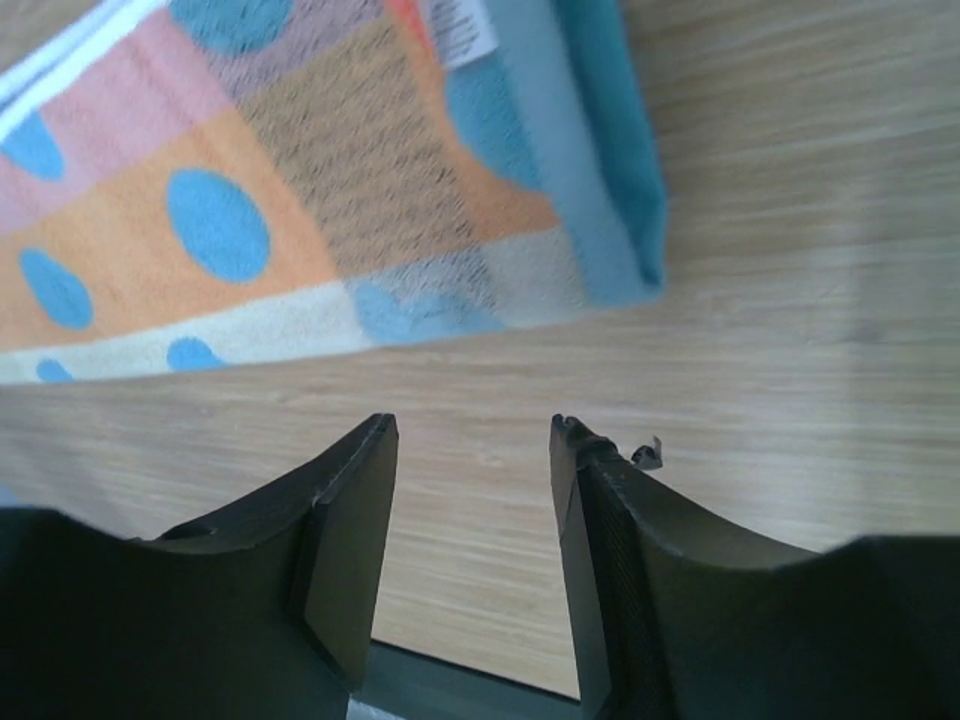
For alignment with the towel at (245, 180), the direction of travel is left.
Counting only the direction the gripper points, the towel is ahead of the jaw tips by 96 mm.
